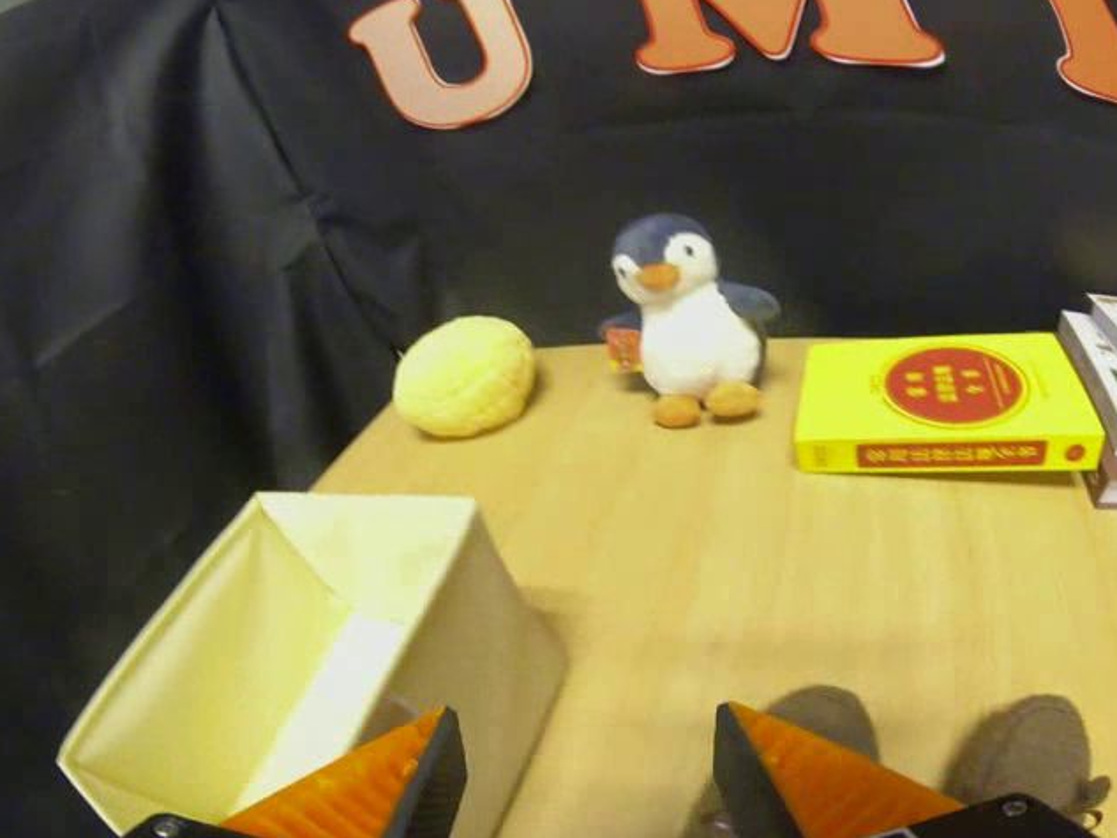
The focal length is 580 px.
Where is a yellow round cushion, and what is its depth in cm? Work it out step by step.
Pixel: (464, 376)
Opposite edges: (394, 378), (537, 378)
Size in the image = 537 - 394 = 143 px
Real size ≈ 15.9 cm
Distance = focal length · real size / size in the image = 580 · 15.9 / 143 = 64.5 cm
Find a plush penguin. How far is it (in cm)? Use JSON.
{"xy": [687, 321], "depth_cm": 51.8}
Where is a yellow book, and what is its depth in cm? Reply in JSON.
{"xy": [944, 404], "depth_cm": 40.2}
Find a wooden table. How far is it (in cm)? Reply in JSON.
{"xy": [842, 583], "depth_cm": 36.6}
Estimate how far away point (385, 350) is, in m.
1.10
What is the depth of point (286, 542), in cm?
37.9
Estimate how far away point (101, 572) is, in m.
0.70
